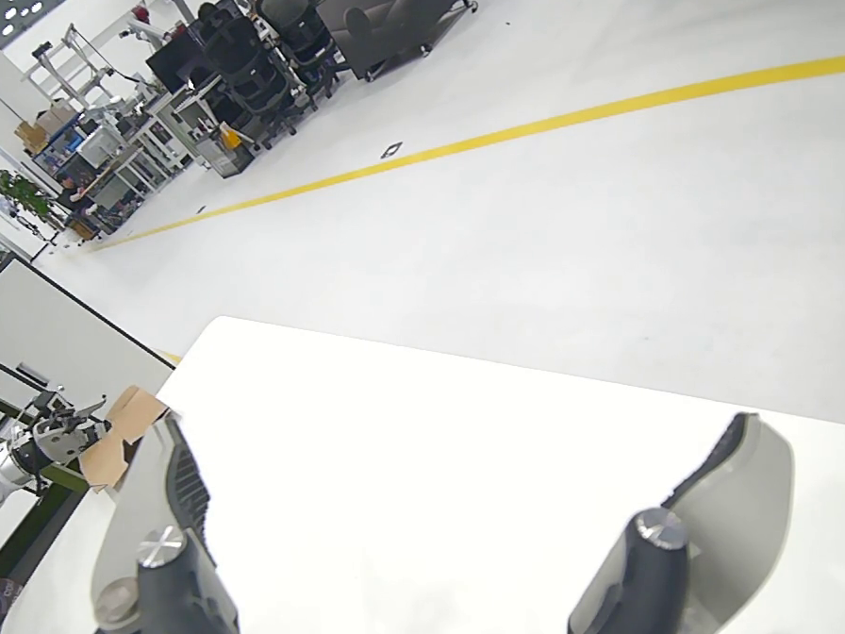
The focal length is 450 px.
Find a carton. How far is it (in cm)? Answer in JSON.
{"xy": [124, 414], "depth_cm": 71.2}
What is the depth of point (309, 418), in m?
0.488
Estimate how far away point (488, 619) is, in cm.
27.9
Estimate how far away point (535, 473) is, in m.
0.315
